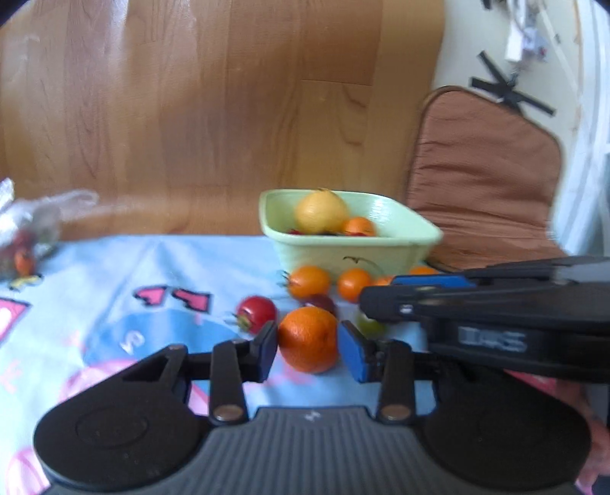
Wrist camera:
estimated depth of the surface at (307, 189): 376 mm
depth reading for the surface at (173, 150): 321 mm
the surface at (201, 158) behind the surface at (344, 283) (depth): 103 mm
farthest of the surface at (512, 380) and the surface at (517, 249): The surface at (517, 249)
depth at the surface at (150, 272): 253 mm
est. distance the surface at (150, 272) to the surface at (307, 189): 226 mm
